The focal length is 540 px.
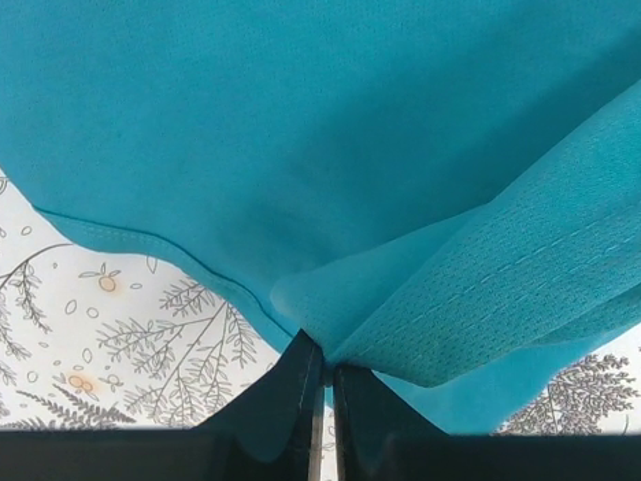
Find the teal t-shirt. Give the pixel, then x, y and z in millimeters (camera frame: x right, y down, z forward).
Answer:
(355,145), at (12, -33, 191)

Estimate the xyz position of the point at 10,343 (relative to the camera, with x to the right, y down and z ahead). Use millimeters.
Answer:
(-166, 55, 284)

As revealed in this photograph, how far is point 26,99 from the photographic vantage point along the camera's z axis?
203 mm

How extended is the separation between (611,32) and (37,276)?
25.2 cm

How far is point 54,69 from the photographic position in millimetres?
195

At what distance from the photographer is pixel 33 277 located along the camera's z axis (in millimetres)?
257

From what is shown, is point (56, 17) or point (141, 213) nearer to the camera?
point (56, 17)

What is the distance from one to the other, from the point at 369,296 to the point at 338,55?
87 millimetres

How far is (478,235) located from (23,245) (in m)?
0.211

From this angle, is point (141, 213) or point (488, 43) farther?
point (141, 213)

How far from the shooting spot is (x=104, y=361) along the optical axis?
27.8cm

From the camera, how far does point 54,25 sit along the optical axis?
0.615 feet

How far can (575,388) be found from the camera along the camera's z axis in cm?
23.3

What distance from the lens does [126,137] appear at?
0.203 metres

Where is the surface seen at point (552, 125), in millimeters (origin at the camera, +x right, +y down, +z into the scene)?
(75, -37, 173)

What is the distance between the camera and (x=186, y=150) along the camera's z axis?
0.202 metres

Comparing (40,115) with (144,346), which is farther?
(144,346)

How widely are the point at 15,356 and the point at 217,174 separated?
17.5 centimetres
